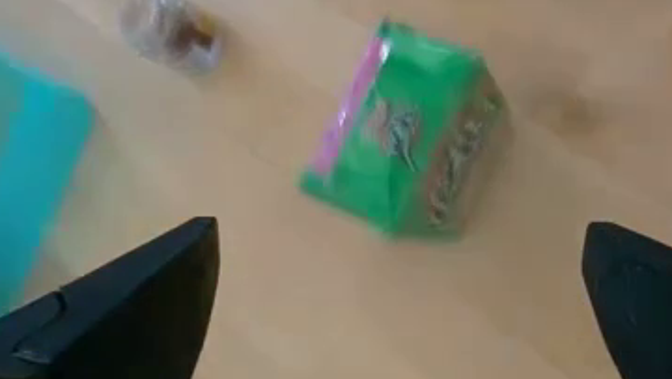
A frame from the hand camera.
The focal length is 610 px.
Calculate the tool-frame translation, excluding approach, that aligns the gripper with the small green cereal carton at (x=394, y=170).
Right 0.7 cm, down 2.5 cm.
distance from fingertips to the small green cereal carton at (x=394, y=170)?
Roughly 9.9 cm.
